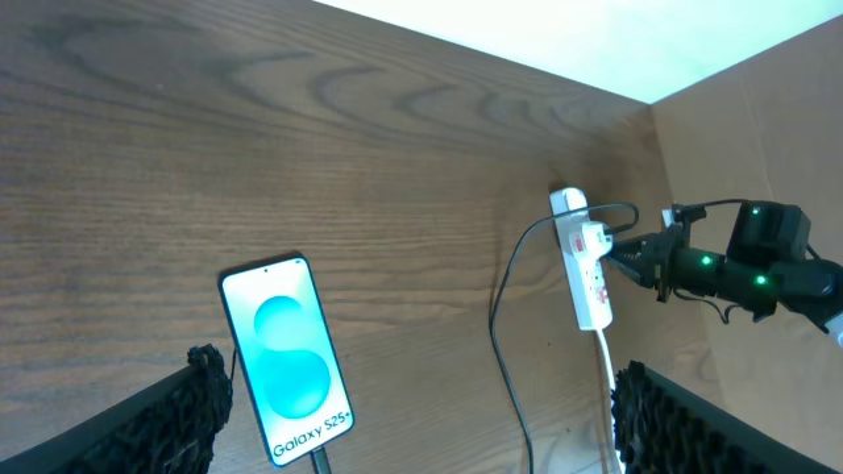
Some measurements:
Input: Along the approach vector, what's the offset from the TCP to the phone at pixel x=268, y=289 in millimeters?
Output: 226 millimeters forward.
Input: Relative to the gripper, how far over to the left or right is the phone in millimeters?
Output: Around 129 millimeters to the left.
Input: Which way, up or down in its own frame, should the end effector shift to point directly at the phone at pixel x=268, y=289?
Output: Move the gripper down.
